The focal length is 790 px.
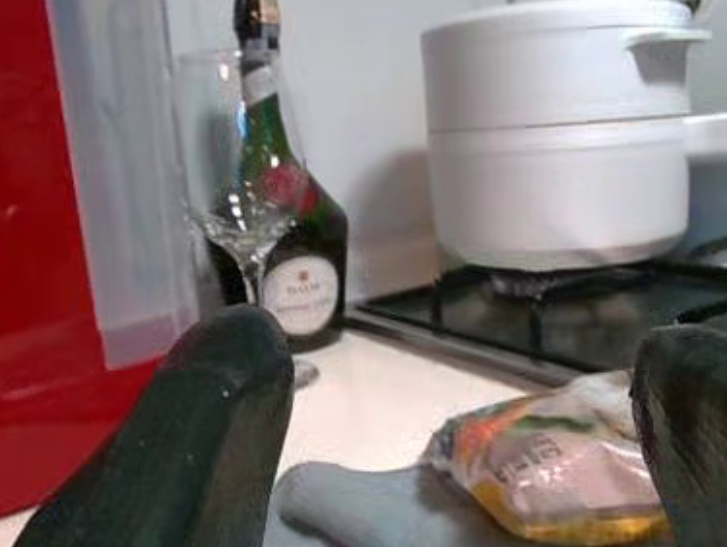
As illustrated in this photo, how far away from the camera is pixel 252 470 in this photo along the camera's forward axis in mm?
80

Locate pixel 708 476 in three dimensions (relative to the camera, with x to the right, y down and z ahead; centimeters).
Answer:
(3.6, 2.1, 8.0)

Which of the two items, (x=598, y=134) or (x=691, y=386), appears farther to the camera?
(x=598, y=134)

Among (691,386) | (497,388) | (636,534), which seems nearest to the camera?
(691,386)

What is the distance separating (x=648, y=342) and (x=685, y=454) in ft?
0.065

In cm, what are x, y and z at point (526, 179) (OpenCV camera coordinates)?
(10.6, -6.1, 50.7)

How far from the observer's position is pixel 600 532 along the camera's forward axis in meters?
0.228

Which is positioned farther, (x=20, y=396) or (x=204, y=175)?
(x=204, y=175)

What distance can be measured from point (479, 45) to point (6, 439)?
35.7cm

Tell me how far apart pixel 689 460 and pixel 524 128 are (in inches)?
17.21

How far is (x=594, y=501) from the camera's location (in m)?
0.231

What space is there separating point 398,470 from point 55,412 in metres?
0.152

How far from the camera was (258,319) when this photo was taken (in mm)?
96

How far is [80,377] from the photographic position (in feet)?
1.167

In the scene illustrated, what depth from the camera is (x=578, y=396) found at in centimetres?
30.3

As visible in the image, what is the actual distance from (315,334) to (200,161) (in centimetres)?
14.1

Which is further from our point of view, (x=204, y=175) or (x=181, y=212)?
(x=204, y=175)

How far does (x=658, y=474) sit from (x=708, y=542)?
1.6 centimetres

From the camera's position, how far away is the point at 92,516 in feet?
0.205

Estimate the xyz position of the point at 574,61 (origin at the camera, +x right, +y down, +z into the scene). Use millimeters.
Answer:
(133, -133, 488)

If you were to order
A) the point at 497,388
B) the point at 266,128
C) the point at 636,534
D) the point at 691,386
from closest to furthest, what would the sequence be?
1. the point at 691,386
2. the point at 636,534
3. the point at 497,388
4. the point at 266,128

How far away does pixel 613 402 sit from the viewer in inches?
11.98

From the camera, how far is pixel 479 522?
0.812 ft
